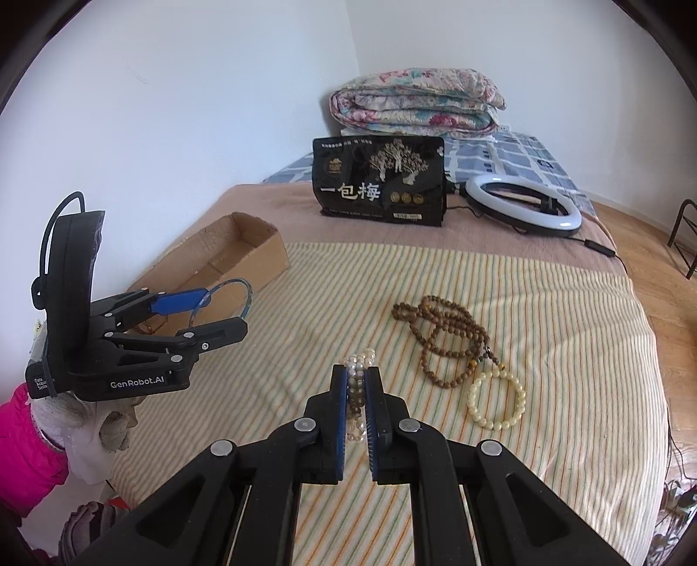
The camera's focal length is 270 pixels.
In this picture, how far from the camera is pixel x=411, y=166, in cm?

about 37.8 cm

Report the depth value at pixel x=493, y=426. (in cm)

about 19.2 cm

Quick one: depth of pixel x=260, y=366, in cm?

about 27.7 cm

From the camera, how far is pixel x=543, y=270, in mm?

about 300 mm

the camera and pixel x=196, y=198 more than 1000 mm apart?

no

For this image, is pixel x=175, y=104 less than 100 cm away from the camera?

yes

